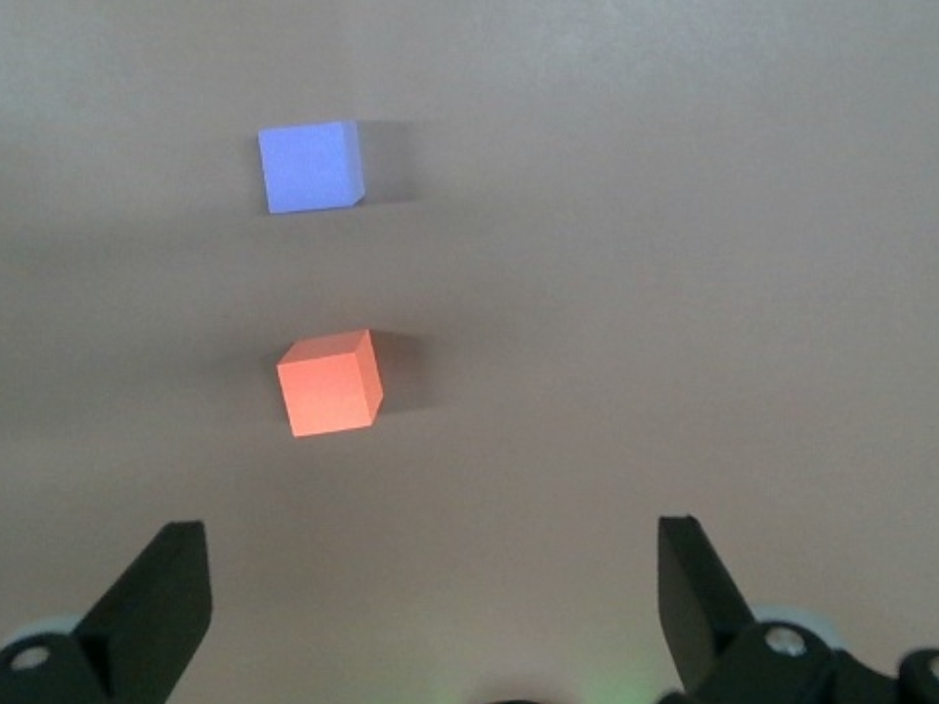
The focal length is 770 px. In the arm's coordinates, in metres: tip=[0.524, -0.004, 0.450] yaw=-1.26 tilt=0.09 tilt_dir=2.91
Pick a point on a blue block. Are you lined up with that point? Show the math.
Blue block: at (310, 162)
Where the gripper would land: (492, 218)
Error right in the image ≈ -0.125 m
Error up in the image ≈ 0.050 m
Image right, in the arm's axes = (cos(yaw), sin(yaw)) = (cos(-1.26), sin(-1.26)) = (0.306, -0.952)
Image up, in the arm's axes = (-sin(yaw), cos(yaw)) = (0.952, 0.306)
Move = error right × image right + error up × image up = -0.125 × (0.306, -0.952) + 0.050 × (0.952, 0.306) = (0.009, 0.134) m
New position = tip + move = (0.524, -0.004) + (0.009, 0.134) = (0.533, 0.130) m
Length of the move = √(0.009² + 0.134²) = 0.134 m
Lined up (within 0.02 m)? 0.134 ≥ 0.02, so no
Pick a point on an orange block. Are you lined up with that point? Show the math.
Orange block: at (328, 373)
Where the gripper would land: (492, 218)
Error right in the image ≈ -0.122 m
Error up in the image ≈ -0.109 m
Image right, in the arm's axes = (cos(yaw), sin(yaw)) = (cos(-1.26), sin(-1.26)) = (0.306, -0.952)
Image up, in the arm's axes = (-sin(yaw), cos(yaw)) = (0.952, 0.306)
Move = error right × image right + error up × image up = -0.122 × (0.306, -0.952) + (-0.109) × (0.952, 0.306) = (-0.141, 0.083) m
New position = tip + move = (0.524, -0.004) + (-0.141, 0.083) = (0.383, 0.079) m
Length of the move = √((-0.141)² + 0.083²) = 0.164 m
Lined up (within 0.02 m)? 0.164 ≥ 0.02, so no
